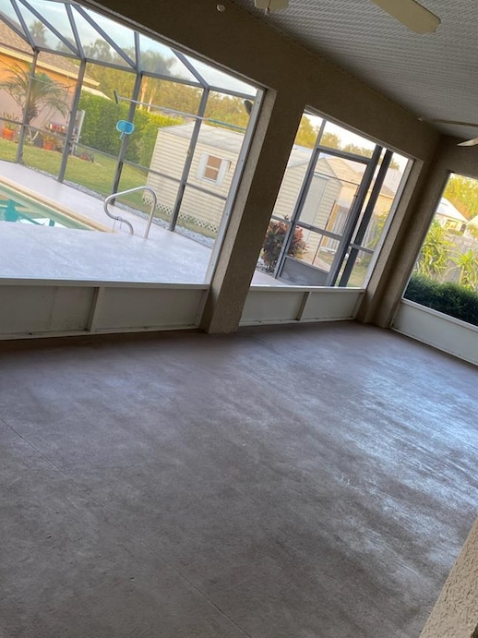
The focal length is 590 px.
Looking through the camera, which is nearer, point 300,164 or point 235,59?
point 235,59

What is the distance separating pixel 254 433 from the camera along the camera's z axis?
4146 mm

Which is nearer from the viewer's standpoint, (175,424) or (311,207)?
(175,424)

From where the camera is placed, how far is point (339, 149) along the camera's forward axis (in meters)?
7.58

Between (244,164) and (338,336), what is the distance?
2.88 metres

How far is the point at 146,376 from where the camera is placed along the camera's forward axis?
14.9 ft

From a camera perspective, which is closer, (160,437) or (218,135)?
(160,437)

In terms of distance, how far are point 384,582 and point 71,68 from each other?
4.30 meters

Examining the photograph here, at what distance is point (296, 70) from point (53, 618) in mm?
5049

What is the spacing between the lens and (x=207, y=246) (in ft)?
20.9

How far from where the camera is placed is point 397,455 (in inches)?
177

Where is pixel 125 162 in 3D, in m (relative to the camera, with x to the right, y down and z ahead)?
(-1.09, -1.51, 5.77)

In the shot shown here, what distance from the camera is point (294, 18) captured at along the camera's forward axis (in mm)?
4767

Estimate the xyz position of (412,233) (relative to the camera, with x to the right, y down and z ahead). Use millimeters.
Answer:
(2562, -1259, 8830)

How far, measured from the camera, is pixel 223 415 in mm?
4285

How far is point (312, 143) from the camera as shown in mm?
6864

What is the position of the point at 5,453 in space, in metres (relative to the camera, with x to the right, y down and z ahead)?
(-1.21, 0.70, 3.03)

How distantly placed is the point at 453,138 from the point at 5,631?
27.1 feet

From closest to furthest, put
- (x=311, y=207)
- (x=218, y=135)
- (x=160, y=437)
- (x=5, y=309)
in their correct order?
(x=160, y=437) < (x=5, y=309) < (x=218, y=135) < (x=311, y=207)

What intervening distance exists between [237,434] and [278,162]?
302 cm

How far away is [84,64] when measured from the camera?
486cm

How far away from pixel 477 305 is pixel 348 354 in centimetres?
263

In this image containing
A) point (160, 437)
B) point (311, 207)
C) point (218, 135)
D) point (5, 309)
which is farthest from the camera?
point (311, 207)
